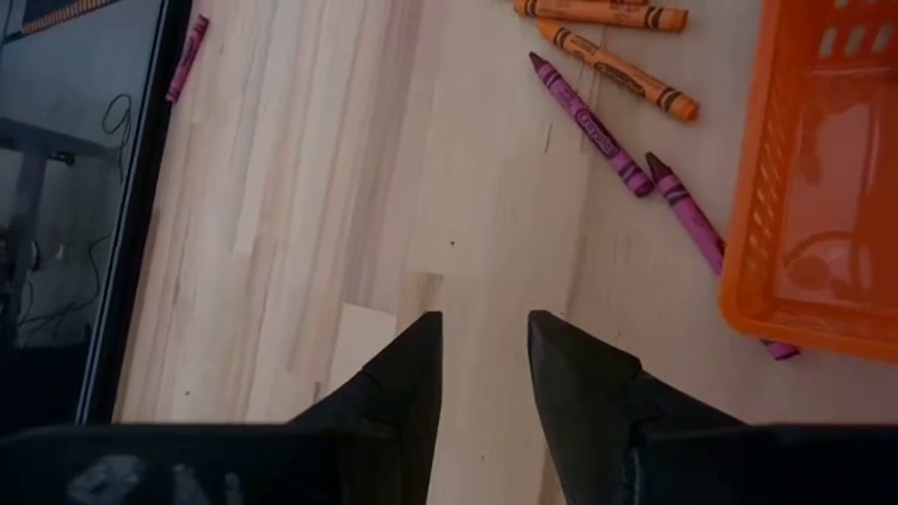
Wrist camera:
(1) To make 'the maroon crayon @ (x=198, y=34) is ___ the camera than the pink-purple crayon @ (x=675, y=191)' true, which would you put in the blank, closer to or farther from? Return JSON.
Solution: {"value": "farther from"}
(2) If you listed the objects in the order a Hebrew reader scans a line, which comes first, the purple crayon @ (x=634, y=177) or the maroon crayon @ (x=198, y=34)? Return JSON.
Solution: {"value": "the purple crayon"}
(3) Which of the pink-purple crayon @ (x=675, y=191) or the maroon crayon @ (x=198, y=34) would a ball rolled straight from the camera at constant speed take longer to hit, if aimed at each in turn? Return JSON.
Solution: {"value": "the maroon crayon"}
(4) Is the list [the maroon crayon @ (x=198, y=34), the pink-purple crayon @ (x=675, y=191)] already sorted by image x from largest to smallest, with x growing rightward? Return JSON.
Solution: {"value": "no"}
